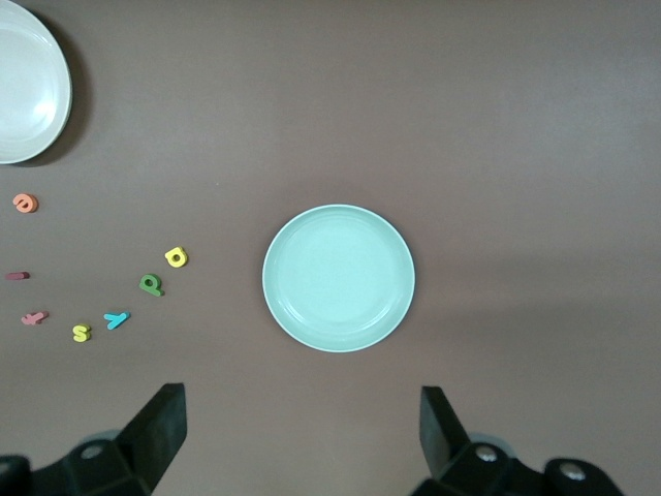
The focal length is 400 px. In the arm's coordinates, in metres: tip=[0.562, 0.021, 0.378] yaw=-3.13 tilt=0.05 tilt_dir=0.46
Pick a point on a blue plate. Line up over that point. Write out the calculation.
Blue plate: at (338, 276)
Spot straight below the gripper: (335, 255)
Gap right in the image ≈ 0.003 m
Gap up in the image ≈ -0.029 m
Image right, in the arm's axes = (cos(yaw), sin(yaw)) = (cos(-3.13), sin(-3.13)) = (-1.000, -0.012)
Image up, in the arm's axes = (-sin(yaw), cos(yaw)) = (0.012, -1.000)
Move = gap right · image right + gap up · image up = 0.003 · (-1.000, -0.012) + (-0.029) · (0.012, -1.000) = (-0.003, 0.029) m
Goal = tip + move = (0.562, 0.021) + (-0.003, 0.029) = (0.559, 0.050) m
Distance to move = √((-0.003)² + 0.029²) = 0.029 m
Lined up to begin with (within 0.02 m)? 0.029 ≥ 0.02, so no
